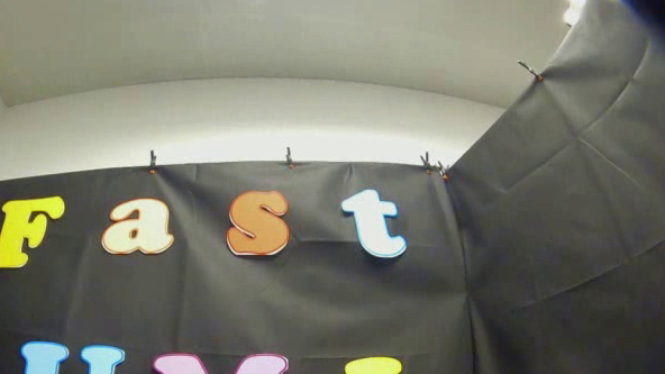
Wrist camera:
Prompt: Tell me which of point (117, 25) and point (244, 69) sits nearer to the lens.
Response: Point (117, 25).

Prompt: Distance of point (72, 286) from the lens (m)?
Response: Approx. 0.83 m.

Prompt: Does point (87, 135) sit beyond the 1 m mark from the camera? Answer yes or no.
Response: Yes.

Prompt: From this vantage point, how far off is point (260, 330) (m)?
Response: Approx. 0.89 m.

